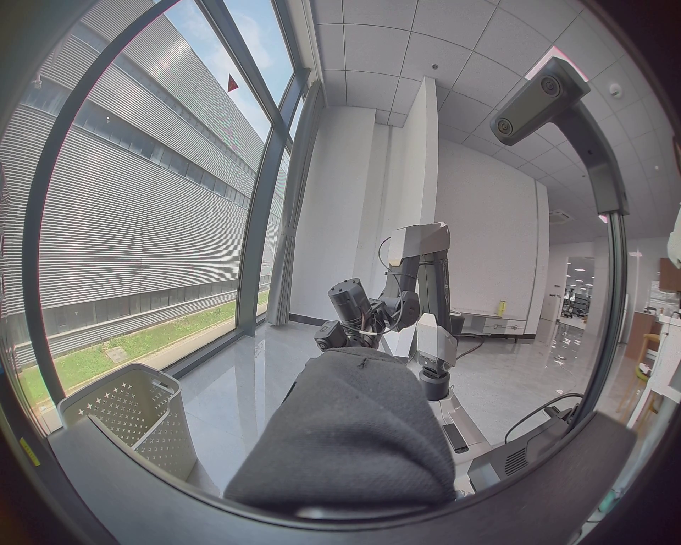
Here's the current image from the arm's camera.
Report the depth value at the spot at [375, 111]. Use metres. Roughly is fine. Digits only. 2.04
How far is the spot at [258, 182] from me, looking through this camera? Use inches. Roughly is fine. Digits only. 58
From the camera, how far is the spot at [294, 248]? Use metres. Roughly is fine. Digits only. 2.10
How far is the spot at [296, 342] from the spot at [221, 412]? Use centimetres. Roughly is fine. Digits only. 97
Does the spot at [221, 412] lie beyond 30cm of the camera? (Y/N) Y
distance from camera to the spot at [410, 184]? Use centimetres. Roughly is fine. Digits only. 176
